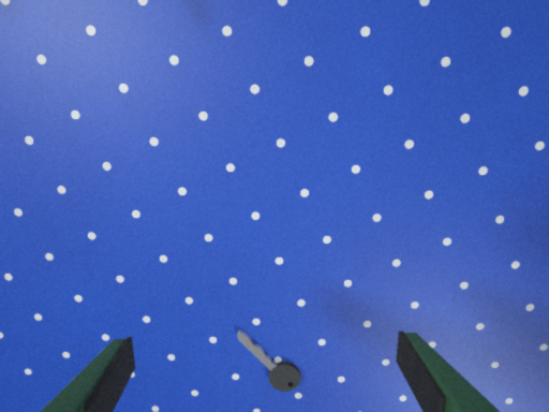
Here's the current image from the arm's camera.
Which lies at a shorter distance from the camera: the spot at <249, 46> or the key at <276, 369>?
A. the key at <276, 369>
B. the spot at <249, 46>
B
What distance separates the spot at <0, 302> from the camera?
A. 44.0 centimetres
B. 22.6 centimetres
B
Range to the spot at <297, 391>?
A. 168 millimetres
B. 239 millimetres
B
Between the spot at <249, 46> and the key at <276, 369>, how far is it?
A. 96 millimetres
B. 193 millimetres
B
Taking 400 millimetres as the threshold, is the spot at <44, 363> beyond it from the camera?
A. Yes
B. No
B
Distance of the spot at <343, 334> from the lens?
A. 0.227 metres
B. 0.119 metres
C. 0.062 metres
A
